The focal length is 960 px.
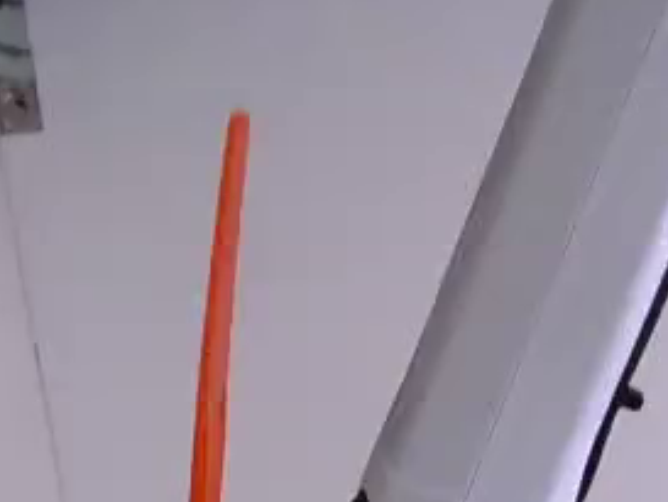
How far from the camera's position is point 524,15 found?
2.464ft

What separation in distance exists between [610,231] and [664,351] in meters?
0.56

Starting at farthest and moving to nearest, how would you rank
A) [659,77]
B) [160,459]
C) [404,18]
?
1. [160,459]
2. [404,18]
3. [659,77]

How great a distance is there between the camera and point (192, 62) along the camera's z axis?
2.596ft

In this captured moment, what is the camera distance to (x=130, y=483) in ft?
2.71

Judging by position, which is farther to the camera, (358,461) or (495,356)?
(358,461)

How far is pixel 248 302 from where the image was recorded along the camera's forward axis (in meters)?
0.80

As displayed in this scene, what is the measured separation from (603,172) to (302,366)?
57.6 centimetres

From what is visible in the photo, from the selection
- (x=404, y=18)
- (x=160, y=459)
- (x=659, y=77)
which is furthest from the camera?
(x=160, y=459)

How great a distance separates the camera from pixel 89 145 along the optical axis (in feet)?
2.65

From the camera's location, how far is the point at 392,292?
2.563ft

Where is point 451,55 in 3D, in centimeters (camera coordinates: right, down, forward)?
(9.2, -15.2, 76.1)

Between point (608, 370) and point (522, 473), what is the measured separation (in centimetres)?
3.5

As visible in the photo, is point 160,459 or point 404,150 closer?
point 404,150

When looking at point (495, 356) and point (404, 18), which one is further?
point (404, 18)

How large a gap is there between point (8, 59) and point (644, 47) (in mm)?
636

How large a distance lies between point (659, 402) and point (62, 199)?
1.700 feet

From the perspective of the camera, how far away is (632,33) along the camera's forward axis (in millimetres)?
238

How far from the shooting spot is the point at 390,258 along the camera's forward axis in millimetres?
779

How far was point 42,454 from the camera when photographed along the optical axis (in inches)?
32.14

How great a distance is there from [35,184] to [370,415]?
33.7 centimetres

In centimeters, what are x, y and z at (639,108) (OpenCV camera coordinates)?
(7.6, -3.5, 23.9)

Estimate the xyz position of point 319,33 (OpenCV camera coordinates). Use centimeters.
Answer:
(-1.1, -17.0, 77.5)
